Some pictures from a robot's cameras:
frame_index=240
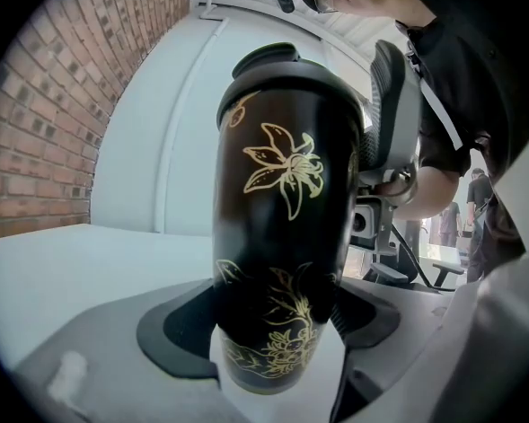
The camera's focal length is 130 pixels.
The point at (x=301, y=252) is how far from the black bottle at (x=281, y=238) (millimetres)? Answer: Roughly 12 mm.
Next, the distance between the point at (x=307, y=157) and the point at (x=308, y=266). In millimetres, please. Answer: Roughly 55 mm.
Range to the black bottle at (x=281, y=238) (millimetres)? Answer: Roughly 64 mm.
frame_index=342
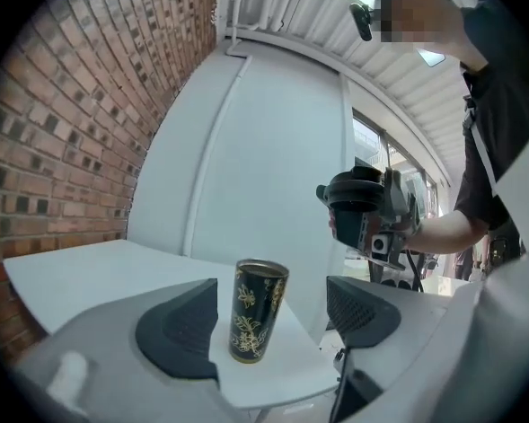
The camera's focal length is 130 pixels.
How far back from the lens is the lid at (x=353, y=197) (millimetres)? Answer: Roughly 136 mm.
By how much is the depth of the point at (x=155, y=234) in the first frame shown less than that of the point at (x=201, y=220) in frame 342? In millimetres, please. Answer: 243 mm.
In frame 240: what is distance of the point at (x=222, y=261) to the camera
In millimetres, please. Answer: Roughly 76 mm.
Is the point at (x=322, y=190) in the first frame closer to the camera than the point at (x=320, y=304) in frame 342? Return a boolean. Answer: True
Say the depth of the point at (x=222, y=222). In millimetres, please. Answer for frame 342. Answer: Roughly 692 mm.
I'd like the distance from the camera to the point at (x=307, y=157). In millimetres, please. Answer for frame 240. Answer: Roughly 62 mm.
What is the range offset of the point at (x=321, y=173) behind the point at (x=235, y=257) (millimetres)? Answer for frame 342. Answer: Roughly 120 mm.
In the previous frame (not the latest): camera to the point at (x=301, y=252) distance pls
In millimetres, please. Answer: Roughly 65 mm.
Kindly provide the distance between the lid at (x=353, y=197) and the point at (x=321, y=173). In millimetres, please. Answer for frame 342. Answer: Roughly 759 mm.
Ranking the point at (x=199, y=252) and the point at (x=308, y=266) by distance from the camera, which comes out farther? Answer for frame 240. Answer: The point at (x=199, y=252).
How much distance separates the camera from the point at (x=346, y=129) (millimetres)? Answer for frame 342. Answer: Roughly 869 mm.
